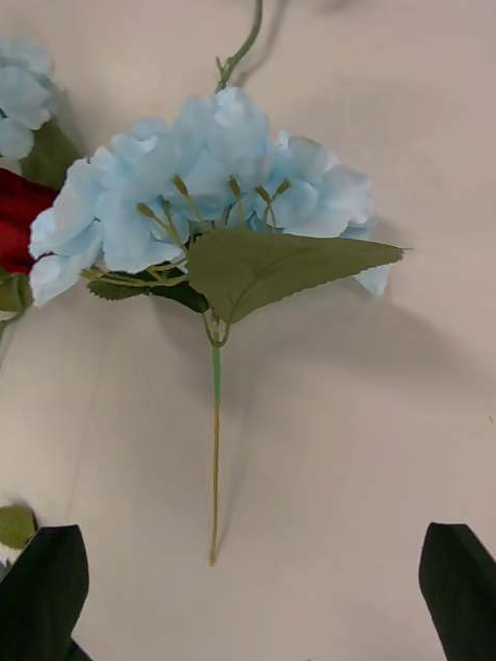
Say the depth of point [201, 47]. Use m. About 0.278 meters.
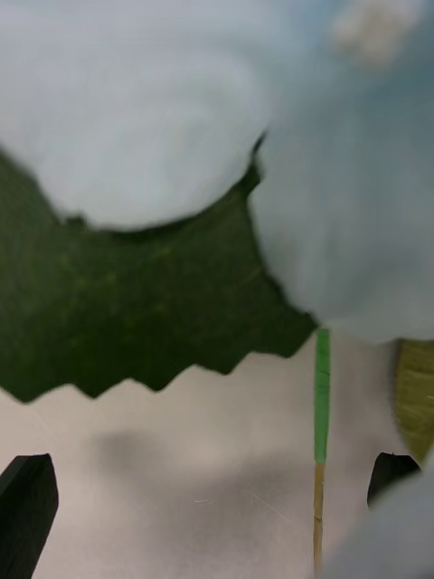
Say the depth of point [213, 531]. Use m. About 0.138 meters.
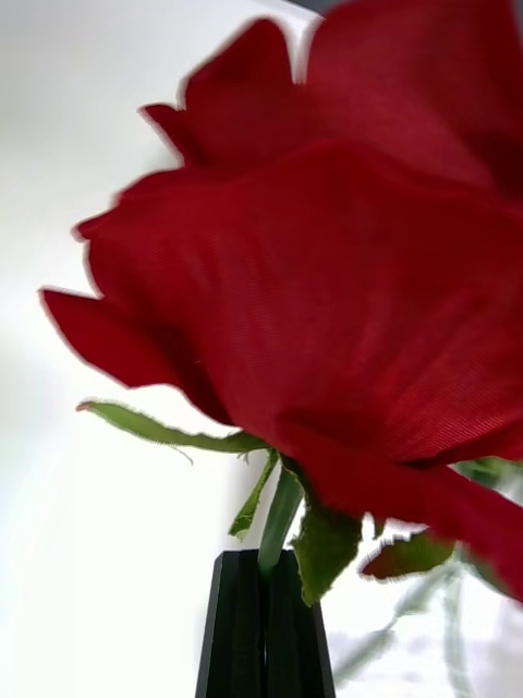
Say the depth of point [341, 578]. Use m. About 0.333 meters.
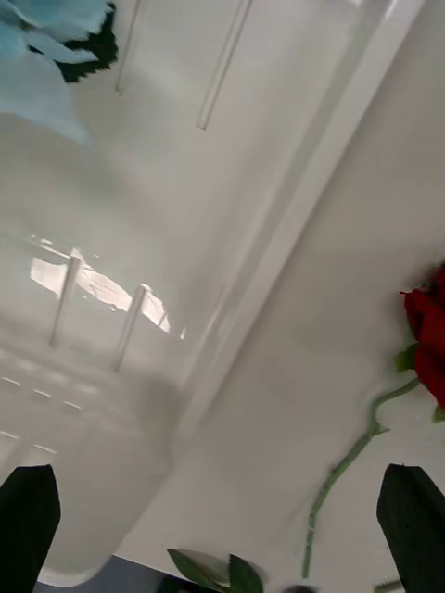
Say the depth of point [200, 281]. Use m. About 0.233 meters.
